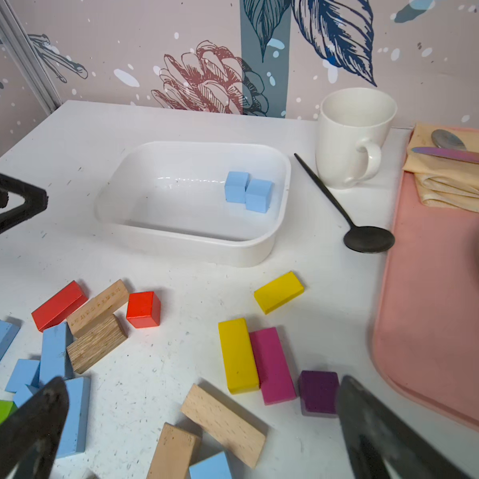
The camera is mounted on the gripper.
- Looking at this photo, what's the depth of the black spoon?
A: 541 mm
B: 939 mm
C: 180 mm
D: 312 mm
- D
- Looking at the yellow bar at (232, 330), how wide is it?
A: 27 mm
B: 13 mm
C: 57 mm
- A
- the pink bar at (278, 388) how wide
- 28 mm
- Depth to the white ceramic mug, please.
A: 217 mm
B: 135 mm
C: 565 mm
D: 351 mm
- D
